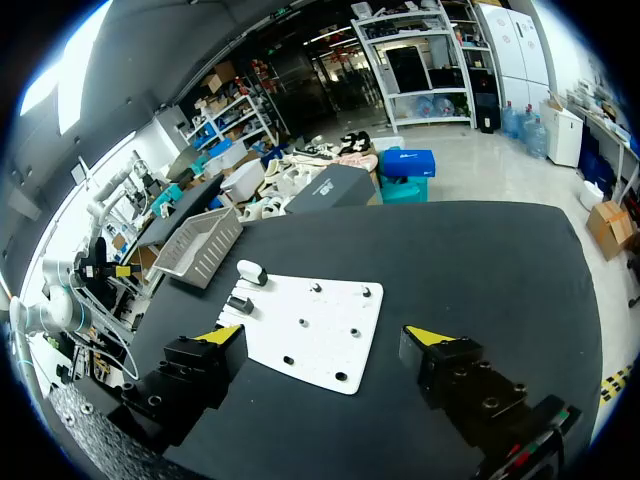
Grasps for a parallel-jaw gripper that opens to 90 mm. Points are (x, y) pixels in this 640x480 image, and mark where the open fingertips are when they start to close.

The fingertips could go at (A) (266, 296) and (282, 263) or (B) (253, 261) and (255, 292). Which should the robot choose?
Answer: B

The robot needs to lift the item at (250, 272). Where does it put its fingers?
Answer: [[248, 291], [265, 260]]

